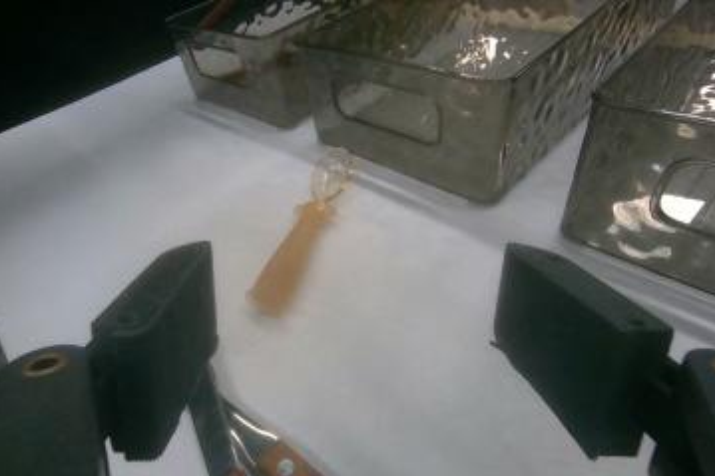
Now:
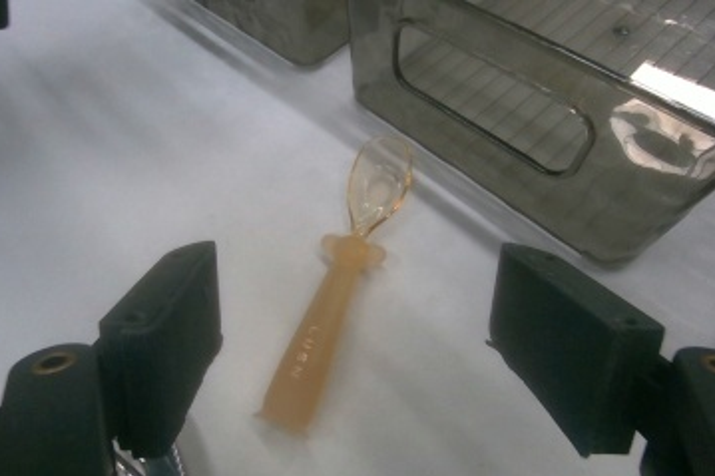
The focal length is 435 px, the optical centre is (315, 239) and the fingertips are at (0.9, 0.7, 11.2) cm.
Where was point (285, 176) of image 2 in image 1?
[269, 183]
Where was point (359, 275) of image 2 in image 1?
[318, 228]
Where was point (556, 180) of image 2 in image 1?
[435, 148]
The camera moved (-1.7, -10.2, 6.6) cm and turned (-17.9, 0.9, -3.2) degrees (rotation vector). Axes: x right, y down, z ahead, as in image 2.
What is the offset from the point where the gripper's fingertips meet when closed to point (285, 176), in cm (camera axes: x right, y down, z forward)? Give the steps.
In image 1: (269, 183)
Lens distortion: small
Without the rotation = (269, 183) rotated by (17.9, -0.9, 3.2) degrees = (265, 31)
Disparity in y = 31 - 176 = -145 px
Pixels from centre = 31 - 239 = -208 px
Depth = (focal length * move down - pixels from centre * move ahead) / disparity = (435 * (-10.2) - (-208) * 6.6) / (-145) = (-4437 - (-1372.8)) / (-145) = -3064.2 / (-145) = 21.1 cm
Right of the camera = (x - centre x) * depth / focal length = (285 - 315) * 21.1 / 435 = -1.5 cm
Down from the camera = (y - centre y) * depth / focal length = (176 - 239) * 21.1 / 435 = -3.1 cm
From the fingertips = (right, down, depth) - fingertips = (-1.5, -3.1, 21.1) - (0.9, 0.7, 11.2) = (-2.4, -3.8, 9.9) cm
Between the fingers? no
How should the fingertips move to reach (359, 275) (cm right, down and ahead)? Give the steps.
In image 1: (318, 228)
Lens distortion: small
Without the rotation = (318, 228) rotated by (17.9, -0.9, 3.2) degrees = (316, 86)
Disparity in y = 86 - 275 = -189 px
Pixels from centre = 86 - 239 = -153 px
Depth = (focal length * move down - pixels from centre * move ahead) / disparity = (435 * (-10.2) - (-153) * 6.6) / (-189) = (-4437 - (-1009.8)) / (-189) = -3427.2 / (-189) = 18.1 cm
Right of the camera = (x - centre x) * depth / focal length = (359 - 315) * 18.1 / 435 = 1.8 cm
Down from the camera = (y - centre y) * depth / focal length = (275 - 239) * 18.1 / 435 = 1.5 cm
From the fingertips = (right, down, depth) - fingertips = (1.8, 1.5, 18.1) - (0.9, 0.7, 11.2) = (0.9, 0.8, 6.9) cm
Between the fingers? no
